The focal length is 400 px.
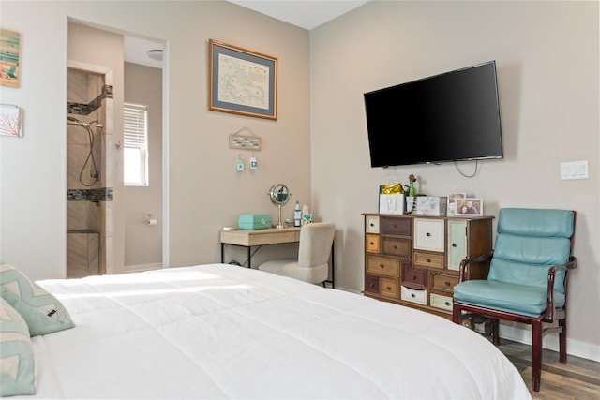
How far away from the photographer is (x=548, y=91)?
2.83 m

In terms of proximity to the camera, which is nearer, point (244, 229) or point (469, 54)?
point (469, 54)

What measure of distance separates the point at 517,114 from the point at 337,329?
2.54 meters

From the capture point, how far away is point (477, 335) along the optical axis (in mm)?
1314

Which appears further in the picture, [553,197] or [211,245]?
[211,245]

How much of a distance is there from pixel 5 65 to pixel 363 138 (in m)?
3.04

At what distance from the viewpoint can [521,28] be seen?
2.97 metres

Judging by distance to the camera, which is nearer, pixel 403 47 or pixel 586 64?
pixel 586 64

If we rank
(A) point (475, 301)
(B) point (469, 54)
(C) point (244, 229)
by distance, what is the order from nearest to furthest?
(A) point (475, 301) < (B) point (469, 54) < (C) point (244, 229)

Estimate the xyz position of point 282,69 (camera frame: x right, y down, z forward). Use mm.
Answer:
(-194, -1456, 4445)

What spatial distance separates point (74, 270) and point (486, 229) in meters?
4.17

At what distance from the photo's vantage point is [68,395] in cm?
85

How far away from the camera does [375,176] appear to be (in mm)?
3996

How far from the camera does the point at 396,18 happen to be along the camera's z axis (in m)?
3.84

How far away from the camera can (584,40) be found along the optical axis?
8.74 ft

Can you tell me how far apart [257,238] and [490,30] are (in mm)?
2614

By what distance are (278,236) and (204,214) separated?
75cm

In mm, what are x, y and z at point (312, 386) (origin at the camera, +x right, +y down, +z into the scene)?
(29, 420, 897)

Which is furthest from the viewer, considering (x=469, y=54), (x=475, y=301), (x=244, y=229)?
(x=244, y=229)

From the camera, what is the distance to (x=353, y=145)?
4.21 meters

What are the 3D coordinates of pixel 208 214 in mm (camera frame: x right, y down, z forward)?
(-888, 146, 3867)

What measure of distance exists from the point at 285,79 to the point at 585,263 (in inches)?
129

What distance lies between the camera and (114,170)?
14.2ft
